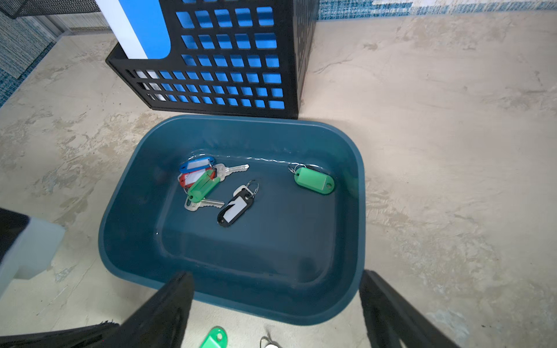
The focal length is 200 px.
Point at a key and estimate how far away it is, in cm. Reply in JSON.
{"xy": [235, 207], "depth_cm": 24.3}
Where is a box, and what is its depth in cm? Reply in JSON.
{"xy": [120, 211], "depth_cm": 20.8}
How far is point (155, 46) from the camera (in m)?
0.264
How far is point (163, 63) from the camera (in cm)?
24.9
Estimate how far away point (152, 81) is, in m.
0.282
